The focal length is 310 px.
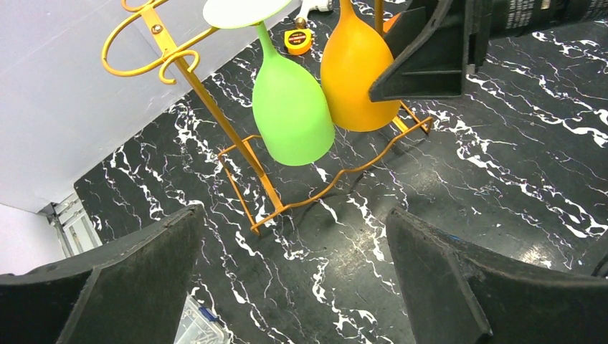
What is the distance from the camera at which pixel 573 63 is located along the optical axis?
0.530m

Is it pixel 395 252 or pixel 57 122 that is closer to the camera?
pixel 395 252

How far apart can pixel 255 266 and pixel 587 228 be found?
48.2 cm

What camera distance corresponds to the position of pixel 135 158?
2.081ft

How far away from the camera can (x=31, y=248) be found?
1.848 ft

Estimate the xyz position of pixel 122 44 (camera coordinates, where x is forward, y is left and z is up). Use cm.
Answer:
(53.5, 30.6, 22.7)

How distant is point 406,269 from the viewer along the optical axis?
12.4 centimetres

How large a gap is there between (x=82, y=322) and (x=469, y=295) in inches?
3.61

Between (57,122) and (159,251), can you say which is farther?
(57,122)

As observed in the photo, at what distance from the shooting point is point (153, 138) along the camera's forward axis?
647 mm

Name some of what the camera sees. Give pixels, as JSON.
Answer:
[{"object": "green glass", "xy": [291, 107]}]

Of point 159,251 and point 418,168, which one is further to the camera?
point 418,168

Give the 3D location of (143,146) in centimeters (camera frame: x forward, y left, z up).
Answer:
(64.3, 32.2, 5.9)

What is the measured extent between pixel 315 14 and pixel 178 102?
0.365m

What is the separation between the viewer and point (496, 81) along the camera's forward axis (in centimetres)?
54.5

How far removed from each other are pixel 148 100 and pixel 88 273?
647 millimetres

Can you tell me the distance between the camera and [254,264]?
19.64 inches

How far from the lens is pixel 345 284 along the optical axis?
460mm
